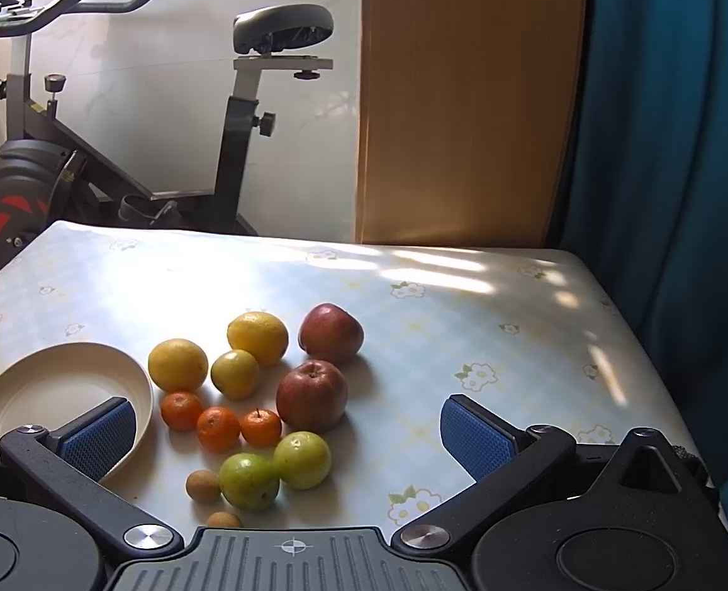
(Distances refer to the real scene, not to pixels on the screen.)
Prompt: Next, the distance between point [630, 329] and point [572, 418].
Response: Roughly 0.23m.

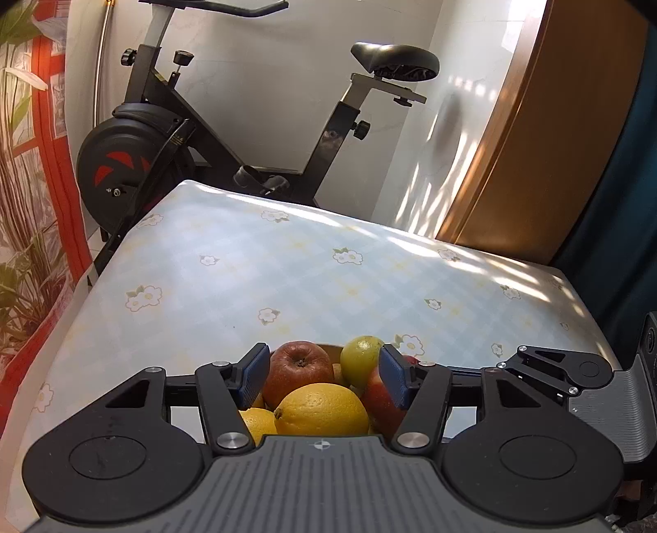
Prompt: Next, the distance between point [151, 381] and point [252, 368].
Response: Roughly 0.04m.

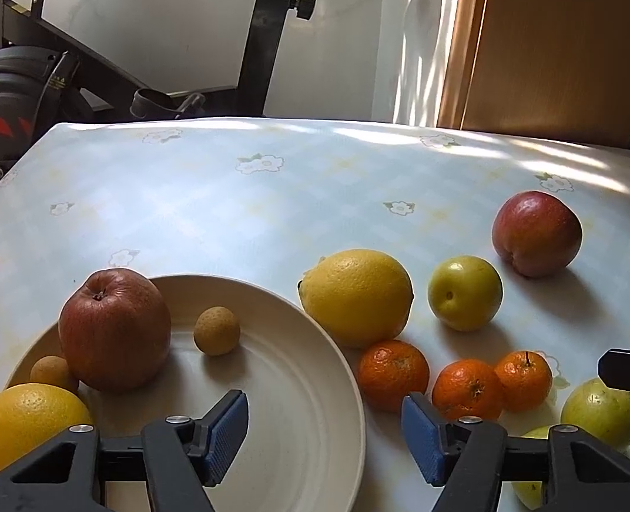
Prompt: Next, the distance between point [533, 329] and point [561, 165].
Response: Roughly 0.28m.

